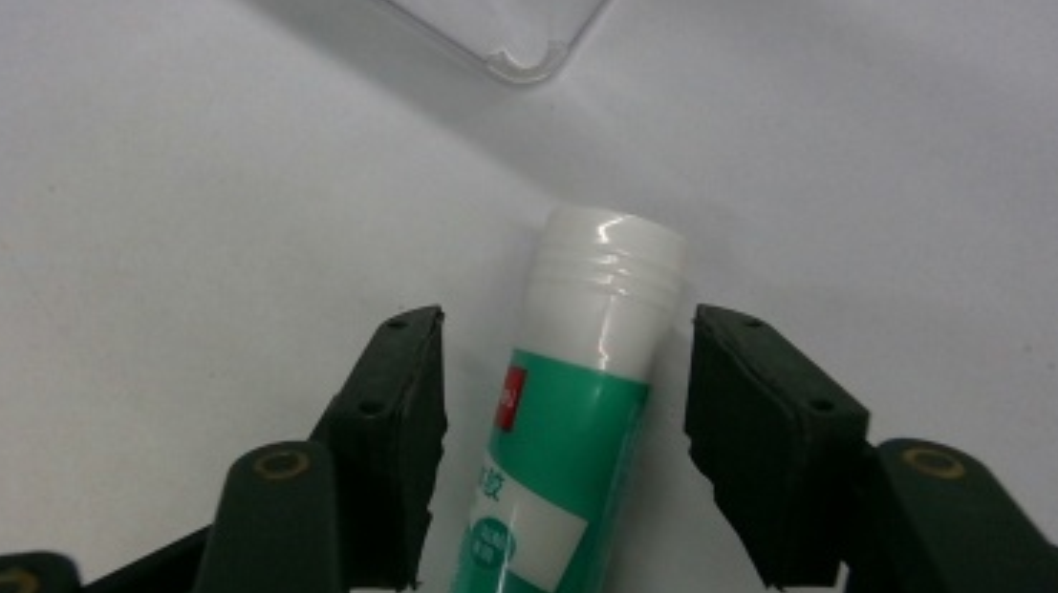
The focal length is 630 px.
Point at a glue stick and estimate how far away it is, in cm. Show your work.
Position in the image: (560, 471)
Opposite edges: (493, 424), (629, 460)
Size in the image = √((629 - 493)² + (460 - 424)²) = 141 px
Physical size ≈ 2.3 cm
Distance from the camera = focal length · physical size / size in the image = 630 · 2.3 / 141 = 10.3 cm
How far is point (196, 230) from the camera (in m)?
0.13
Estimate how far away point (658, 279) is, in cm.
10.2
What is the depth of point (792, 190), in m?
0.12
